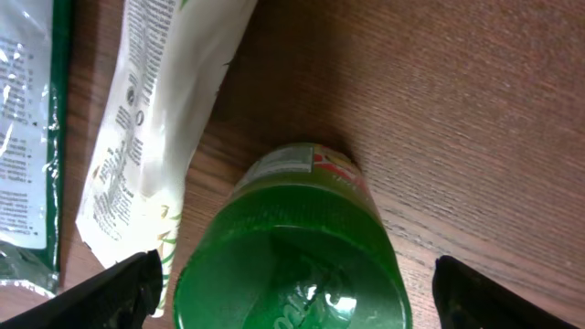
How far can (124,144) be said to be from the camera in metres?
0.124

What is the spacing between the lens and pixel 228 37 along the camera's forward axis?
0.380ft

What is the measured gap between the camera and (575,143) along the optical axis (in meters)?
0.139

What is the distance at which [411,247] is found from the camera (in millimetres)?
162

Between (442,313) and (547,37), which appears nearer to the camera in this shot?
(442,313)

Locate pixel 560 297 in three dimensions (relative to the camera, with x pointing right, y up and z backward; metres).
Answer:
(0.150, -0.074, -0.163)

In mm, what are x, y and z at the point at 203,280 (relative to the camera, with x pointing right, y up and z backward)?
(-22, -30, -76)

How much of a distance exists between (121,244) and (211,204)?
4.8cm

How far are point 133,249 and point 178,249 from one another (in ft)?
0.153

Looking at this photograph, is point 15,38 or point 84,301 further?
point 15,38

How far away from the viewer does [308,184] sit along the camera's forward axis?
0.087 metres

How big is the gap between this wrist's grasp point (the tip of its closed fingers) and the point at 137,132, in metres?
0.073

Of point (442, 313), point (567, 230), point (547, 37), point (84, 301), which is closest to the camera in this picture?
point (84, 301)

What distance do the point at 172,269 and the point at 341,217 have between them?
0.145 meters

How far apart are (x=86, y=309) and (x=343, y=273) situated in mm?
59

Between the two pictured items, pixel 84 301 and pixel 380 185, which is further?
pixel 380 185

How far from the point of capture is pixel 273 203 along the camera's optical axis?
0.078 meters

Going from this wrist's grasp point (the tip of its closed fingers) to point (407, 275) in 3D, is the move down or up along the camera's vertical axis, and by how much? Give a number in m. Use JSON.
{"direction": "down", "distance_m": 0.029}

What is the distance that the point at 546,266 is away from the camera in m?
0.158

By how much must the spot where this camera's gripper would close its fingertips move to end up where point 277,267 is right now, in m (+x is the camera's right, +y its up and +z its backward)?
(-0.003, 0.009, 0.022)

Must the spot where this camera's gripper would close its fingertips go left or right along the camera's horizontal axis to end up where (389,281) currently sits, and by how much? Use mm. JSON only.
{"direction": "right", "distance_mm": 25}

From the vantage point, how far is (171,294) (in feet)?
0.614

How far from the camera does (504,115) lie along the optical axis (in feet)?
0.453

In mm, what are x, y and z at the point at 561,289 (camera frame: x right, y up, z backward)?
(149, -69, -161)

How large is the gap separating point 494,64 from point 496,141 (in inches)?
1.42

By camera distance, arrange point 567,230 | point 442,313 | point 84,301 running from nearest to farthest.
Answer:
1. point 84,301
2. point 442,313
3. point 567,230
